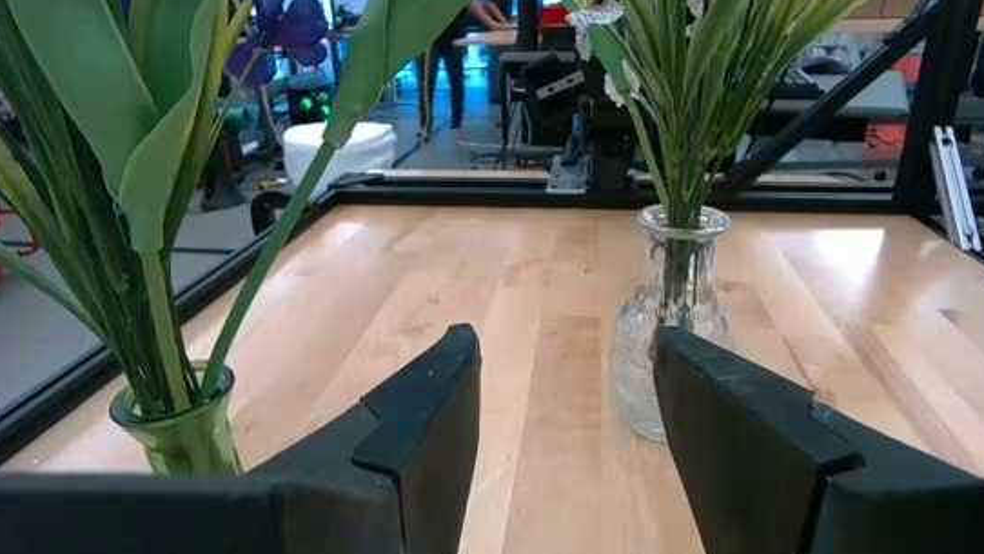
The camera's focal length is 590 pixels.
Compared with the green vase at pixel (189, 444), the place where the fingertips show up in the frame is higher.
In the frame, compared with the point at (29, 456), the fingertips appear higher.
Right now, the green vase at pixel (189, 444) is 0.171 metres from the gripper tips.
